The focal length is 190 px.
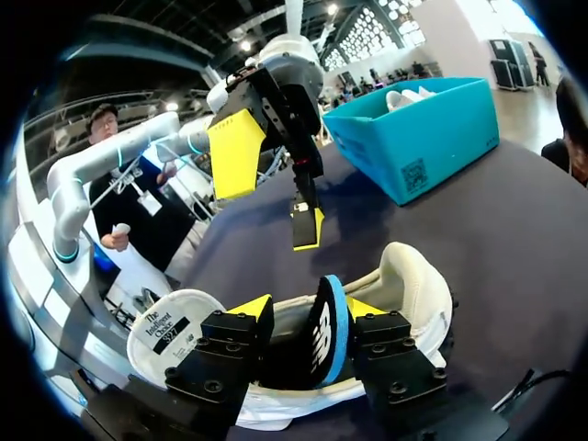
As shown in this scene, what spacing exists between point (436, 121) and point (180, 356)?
0.384 m

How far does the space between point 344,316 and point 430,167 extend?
0.268 meters

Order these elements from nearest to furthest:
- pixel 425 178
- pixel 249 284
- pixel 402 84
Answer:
1. pixel 425 178
2. pixel 249 284
3. pixel 402 84

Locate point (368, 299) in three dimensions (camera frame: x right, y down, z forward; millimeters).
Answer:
(44, 53, 126)

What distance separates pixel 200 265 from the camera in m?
0.534

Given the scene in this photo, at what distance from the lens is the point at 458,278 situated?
15.1cm

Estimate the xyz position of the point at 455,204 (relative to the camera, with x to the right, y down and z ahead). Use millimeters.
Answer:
(212, -31, 217)

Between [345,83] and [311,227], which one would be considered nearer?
[311,227]

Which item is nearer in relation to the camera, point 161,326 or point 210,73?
point 161,326

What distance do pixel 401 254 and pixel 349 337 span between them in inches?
1.90

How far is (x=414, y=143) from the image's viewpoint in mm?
220

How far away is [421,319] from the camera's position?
75 millimetres

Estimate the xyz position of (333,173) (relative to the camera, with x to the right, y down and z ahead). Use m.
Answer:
(0.073, -0.143, 0.507)

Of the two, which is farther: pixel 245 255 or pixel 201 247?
pixel 201 247

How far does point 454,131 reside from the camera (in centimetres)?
21.0

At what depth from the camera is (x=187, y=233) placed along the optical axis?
91.9 centimetres

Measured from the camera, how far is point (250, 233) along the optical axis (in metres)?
0.503

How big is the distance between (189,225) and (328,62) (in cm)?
730.9

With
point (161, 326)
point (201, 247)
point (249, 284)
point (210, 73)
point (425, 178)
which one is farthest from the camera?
point (210, 73)

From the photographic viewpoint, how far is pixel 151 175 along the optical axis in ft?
2.516

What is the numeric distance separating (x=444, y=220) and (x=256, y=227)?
43.8 centimetres

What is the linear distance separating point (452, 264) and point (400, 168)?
14.5cm

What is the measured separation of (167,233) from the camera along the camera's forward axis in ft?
2.701
